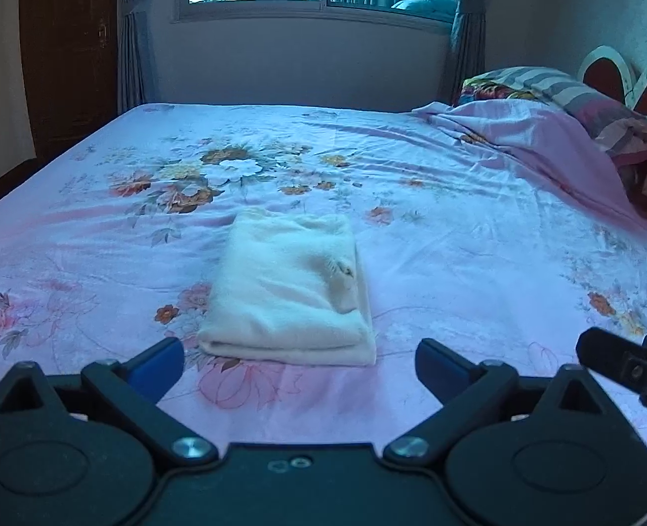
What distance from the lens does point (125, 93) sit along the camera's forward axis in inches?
70.34

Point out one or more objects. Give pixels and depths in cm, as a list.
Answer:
- loose pink cover [534,140]: 87.7 cm
- striped pillow [569,90]: 91.8 cm

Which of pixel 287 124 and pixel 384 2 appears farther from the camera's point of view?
pixel 384 2

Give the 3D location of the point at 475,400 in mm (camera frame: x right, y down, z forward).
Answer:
(36, 33, 78)

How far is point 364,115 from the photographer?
128.3 cm

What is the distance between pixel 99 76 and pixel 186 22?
2.200 ft

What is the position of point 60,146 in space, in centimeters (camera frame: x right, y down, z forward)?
(-186.7, -82.7, 206.1)

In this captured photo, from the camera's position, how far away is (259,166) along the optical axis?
81.6cm

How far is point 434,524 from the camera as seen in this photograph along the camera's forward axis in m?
0.04

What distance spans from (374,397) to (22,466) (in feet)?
1.14

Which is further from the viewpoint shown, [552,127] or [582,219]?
[552,127]

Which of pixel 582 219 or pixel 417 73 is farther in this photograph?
pixel 417 73

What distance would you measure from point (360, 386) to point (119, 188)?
0.64m

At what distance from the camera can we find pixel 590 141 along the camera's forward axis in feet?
2.71

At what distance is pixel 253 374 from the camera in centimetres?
36.7

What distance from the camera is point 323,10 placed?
5.761 ft

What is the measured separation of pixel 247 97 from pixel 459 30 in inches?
51.34

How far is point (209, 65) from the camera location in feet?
6.12
